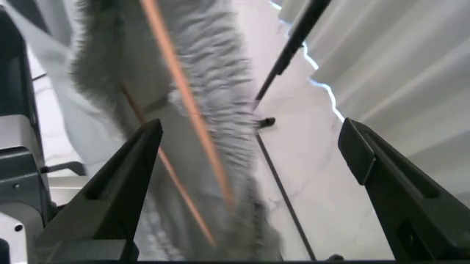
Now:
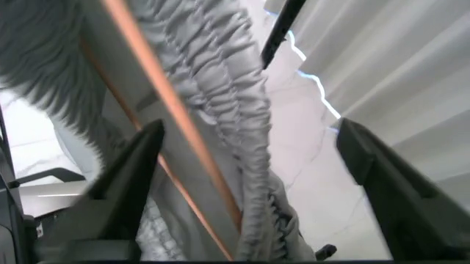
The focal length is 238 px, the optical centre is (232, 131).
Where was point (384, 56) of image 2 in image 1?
[398, 68]
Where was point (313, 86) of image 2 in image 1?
[325, 95]
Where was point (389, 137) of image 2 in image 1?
[401, 149]
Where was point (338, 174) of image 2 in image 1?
[347, 184]
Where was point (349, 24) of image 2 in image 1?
[363, 35]
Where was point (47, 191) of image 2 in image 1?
[62, 184]
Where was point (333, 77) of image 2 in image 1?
[344, 87]
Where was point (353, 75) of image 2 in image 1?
[366, 85]
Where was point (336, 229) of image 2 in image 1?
[344, 240]
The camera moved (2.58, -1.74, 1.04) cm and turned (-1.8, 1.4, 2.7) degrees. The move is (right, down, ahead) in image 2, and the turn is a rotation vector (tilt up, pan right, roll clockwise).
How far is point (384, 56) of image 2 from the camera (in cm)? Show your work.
In image 1: (398, 68)
Lens distortion: small
Without the rotation = (398, 68) rotated by (1.8, -1.4, -2.7) degrees = (388, 53)
Parallax in x = 388 - 384 = 4 px, too small to triangulate
Depth: about 106.9 cm
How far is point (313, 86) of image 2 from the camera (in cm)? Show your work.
In image 1: (325, 95)
Lens distortion: small
Without the rotation = (325, 95) rotated by (1.8, -1.4, -2.7) degrees = (317, 83)
Parallax in x = 317 - 313 = 4 px, too small to triangulate
Depth: about 147.5 cm
